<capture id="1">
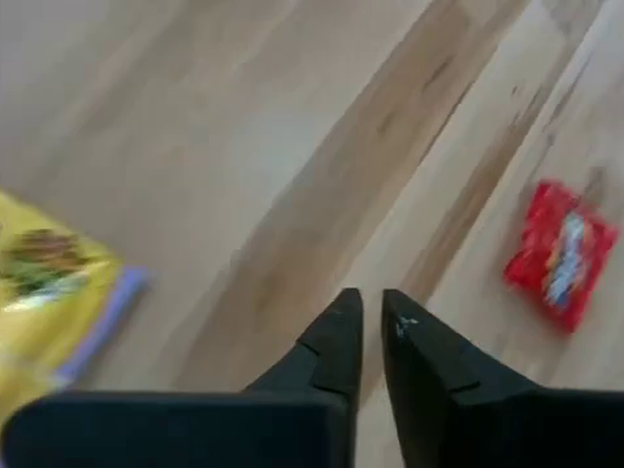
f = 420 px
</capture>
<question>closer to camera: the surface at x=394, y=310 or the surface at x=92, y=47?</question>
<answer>surface at x=394, y=310</answer>
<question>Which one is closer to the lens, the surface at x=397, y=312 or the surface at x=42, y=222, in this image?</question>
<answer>surface at x=397, y=312</answer>
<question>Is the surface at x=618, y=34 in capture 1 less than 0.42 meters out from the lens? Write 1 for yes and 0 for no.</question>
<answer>1</answer>
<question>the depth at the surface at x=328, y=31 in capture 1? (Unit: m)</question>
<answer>0.18</answer>
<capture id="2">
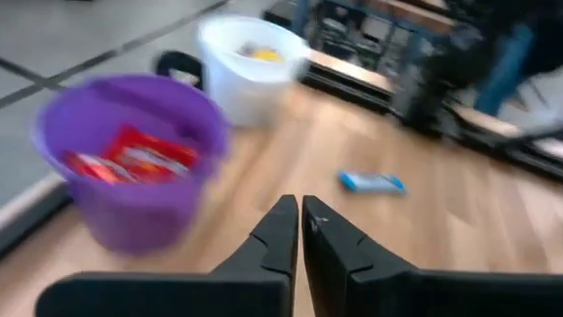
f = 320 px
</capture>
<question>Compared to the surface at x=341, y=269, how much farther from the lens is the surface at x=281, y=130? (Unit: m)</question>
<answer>0.43</answer>
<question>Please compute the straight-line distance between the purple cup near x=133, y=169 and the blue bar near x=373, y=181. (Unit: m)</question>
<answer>0.30</answer>
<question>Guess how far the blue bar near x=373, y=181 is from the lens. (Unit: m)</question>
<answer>0.44</answer>
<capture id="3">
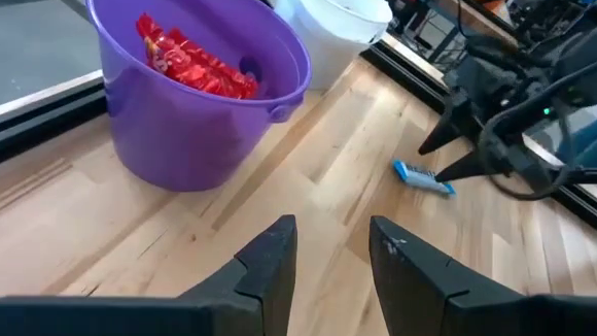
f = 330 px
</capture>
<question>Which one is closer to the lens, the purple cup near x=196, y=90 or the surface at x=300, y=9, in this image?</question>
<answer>purple cup near x=196, y=90</answer>
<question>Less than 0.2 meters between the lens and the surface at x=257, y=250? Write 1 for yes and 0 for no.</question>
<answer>1</answer>
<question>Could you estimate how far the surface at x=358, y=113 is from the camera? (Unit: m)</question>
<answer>0.47</answer>
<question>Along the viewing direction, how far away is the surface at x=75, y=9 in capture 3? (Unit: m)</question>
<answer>1.64</answer>
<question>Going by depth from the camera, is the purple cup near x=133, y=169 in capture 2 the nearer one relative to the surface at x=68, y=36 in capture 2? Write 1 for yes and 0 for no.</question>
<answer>1</answer>
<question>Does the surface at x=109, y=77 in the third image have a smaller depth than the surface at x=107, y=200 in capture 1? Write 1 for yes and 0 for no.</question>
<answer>0</answer>
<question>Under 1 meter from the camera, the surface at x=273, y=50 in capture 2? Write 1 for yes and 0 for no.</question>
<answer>1</answer>
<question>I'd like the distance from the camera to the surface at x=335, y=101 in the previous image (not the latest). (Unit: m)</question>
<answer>0.60</answer>
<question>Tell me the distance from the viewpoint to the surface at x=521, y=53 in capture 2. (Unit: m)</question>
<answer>1.24</answer>
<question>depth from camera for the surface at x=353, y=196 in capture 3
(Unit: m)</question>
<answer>0.36</answer>
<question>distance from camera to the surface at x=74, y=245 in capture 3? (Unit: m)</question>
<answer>0.21</answer>
